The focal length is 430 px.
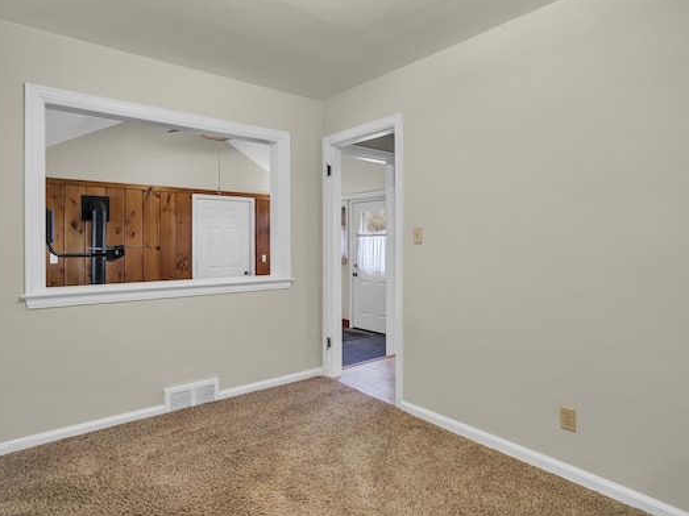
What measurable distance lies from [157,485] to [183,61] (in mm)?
2623

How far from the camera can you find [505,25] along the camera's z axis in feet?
8.16

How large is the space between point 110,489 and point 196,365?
1122 mm

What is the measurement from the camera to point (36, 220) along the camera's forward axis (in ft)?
7.93

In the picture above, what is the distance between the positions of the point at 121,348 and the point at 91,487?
92 cm

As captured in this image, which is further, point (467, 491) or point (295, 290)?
point (295, 290)

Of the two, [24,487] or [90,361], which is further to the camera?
[90,361]

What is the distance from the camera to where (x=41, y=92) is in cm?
241

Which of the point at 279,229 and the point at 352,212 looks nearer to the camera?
the point at 279,229

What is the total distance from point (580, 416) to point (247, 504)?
1688 millimetres

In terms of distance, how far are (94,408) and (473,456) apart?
2342mm

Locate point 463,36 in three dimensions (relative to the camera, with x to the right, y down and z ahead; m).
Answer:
(0.71, -1.34, 2.62)

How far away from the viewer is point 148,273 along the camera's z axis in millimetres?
5560

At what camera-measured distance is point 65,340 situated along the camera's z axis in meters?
2.55

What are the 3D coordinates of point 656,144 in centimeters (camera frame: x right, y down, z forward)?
(136, -50, 196)

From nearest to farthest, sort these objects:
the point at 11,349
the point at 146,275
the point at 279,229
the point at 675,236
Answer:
1. the point at 675,236
2. the point at 11,349
3. the point at 279,229
4. the point at 146,275

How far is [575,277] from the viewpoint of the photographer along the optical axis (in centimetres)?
225

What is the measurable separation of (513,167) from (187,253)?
15.3ft

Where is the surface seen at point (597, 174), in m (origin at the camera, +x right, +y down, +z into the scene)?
(1.22, -0.41, 2.14)

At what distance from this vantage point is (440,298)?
289 cm

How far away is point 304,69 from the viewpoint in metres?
3.07

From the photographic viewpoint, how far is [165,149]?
223 inches

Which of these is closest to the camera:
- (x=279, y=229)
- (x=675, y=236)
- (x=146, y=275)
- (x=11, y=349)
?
(x=675, y=236)
